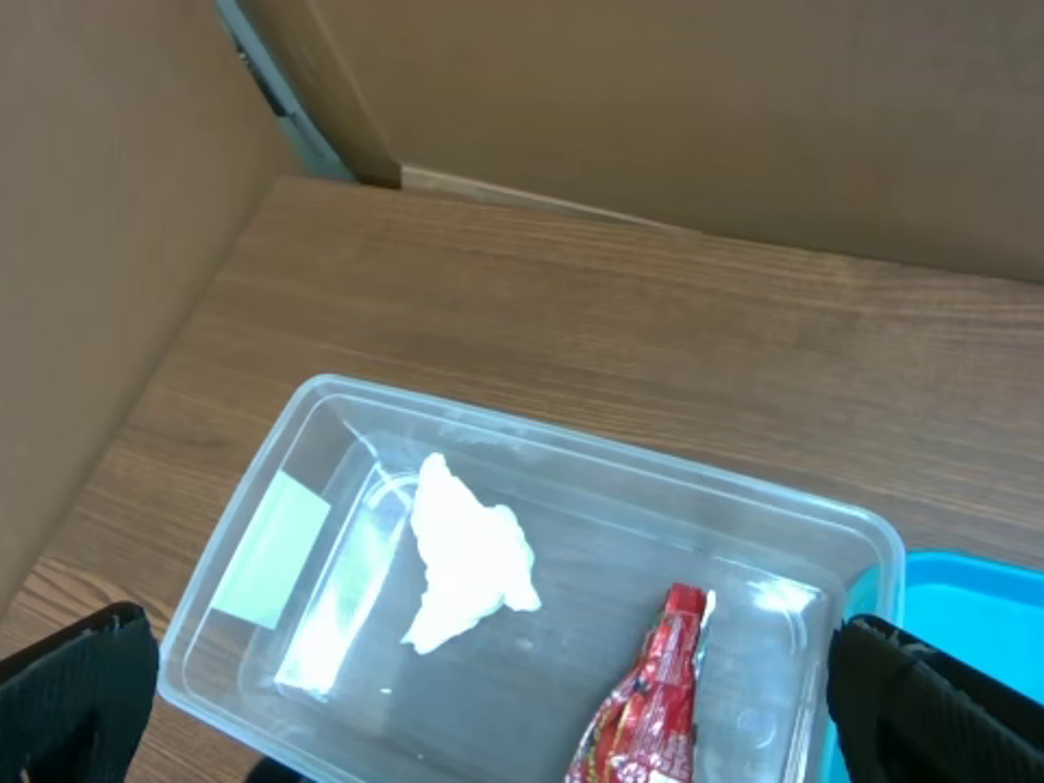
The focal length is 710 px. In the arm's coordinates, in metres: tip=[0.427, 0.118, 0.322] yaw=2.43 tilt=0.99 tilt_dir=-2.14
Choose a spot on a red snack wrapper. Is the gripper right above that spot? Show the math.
Red snack wrapper: at (640, 738)
Going straight down, the gripper lands at: (616, 753)
Offset right in the image ≈ 0.012 m
Offset up in the image ≈ 0.006 m
Image right, in the arm's axes = (cos(yaw), sin(yaw)) = (cos(2.43), sin(2.43)) = (-0.757, 0.653)
Image up, in the arm's axes = (-sin(yaw), cos(yaw)) = (-0.653, -0.757)
Move = offset right · image right + offset up · image up = 0.012 · (-0.757, 0.653) + 0.006 · (-0.653, -0.757) = (-0.013, 0.003) m
Target = tip + move = (0.427, 0.118) + (-0.013, 0.003) = (0.414, 0.121) m
Length of the move = √((-0.013)² + 0.003²) = 0.013 m
Lined up (within 0.02 m)? 0.013 < 0.02, so yes
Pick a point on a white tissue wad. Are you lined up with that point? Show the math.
White tissue wad: at (473, 544)
Going straight down, the gripper lands at: (616, 753)
Offset right in the image ≈ -0.070 m
Offset up in the image ≈ 0.104 m
Image right, in the arm's axes = (cos(yaw), sin(yaw)) = (cos(2.43), sin(2.43)) = (-0.757, 0.653)
Image up, in the arm's axes = (-sin(yaw), cos(yaw)) = (-0.653, -0.757)
Move = offset right · image right + offset up · image up = -0.070 · (-0.757, 0.653) + 0.104 · (-0.653, -0.757) = (-0.015, -0.124) m
Target = tip + move = (0.427, 0.118) + (-0.015, -0.124) = (0.412, -0.006) m
Length of the move = √((-0.015)² + (-0.124)²) = 0.125 m
Lined up (within 0.02 m)? 0.125 ≥ 0.02, so no
